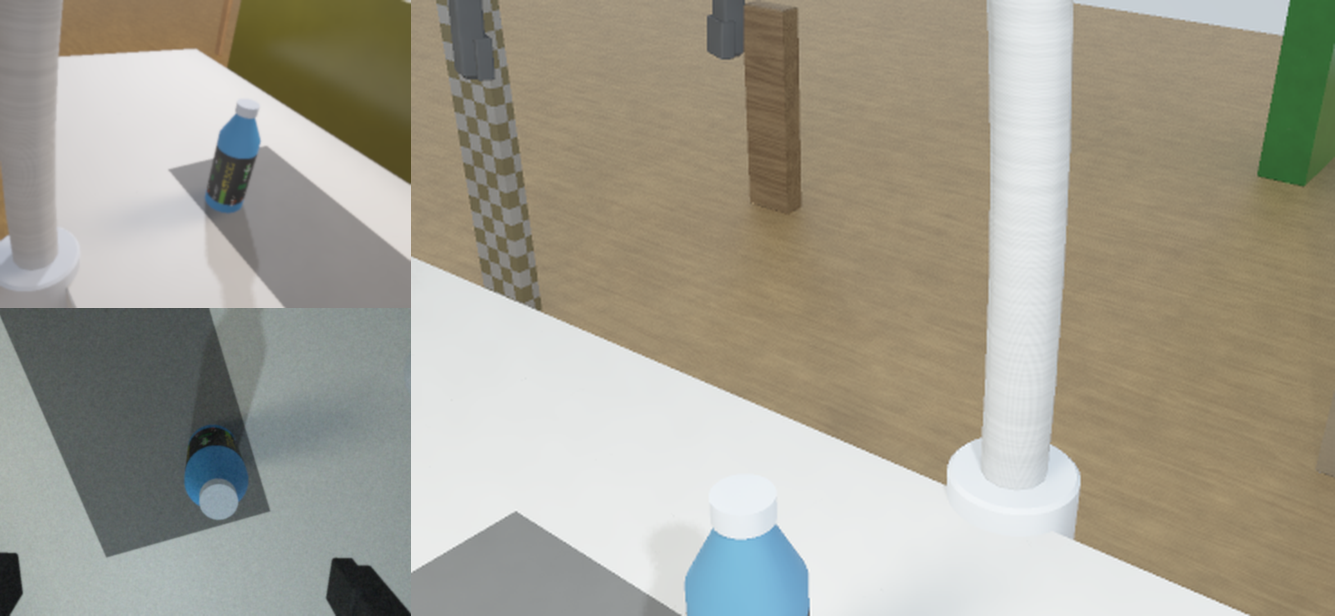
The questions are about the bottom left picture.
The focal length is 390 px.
**Question:** How far the fingers are from the bottle @ 215,471? [metres] Digits only.
**Answer:** 0.213

